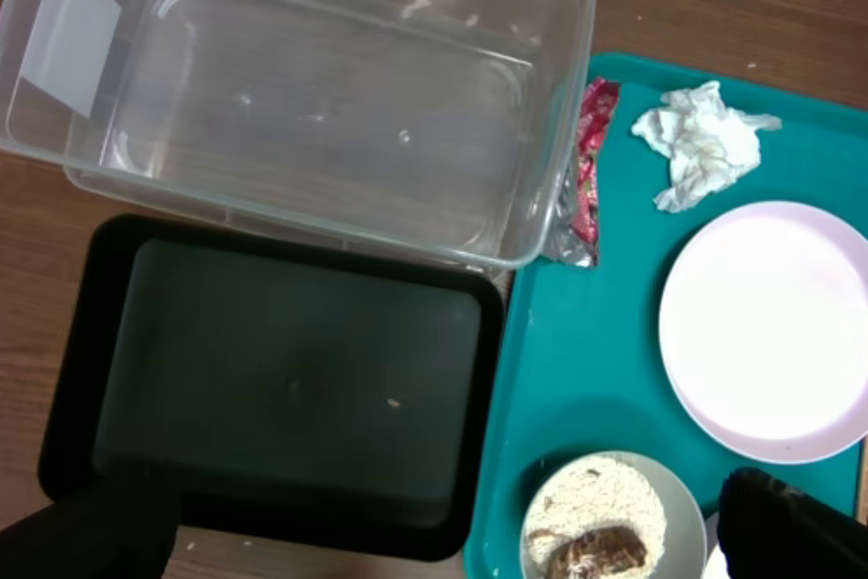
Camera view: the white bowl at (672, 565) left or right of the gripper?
Right, that's it.

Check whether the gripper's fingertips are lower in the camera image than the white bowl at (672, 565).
No.

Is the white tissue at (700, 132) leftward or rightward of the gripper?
Should be right.

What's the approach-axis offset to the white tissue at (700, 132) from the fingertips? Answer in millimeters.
Around 341 mm forward.

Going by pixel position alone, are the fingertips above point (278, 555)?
Yes.

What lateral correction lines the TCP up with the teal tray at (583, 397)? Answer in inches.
It comes to 3.8 in to the right.

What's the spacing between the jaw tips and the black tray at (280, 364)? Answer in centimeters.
About 32.4 cm.

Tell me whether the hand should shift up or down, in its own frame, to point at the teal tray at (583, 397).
In the gripper's own frame, the vertical direction toward the teal tray at (583, 397) is down.

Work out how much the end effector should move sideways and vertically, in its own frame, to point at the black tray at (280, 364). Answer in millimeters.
It's 119 mm to the left and 150 mm down in the gripper's frame.

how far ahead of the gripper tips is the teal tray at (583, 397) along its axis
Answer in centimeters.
26.4 cm forward.

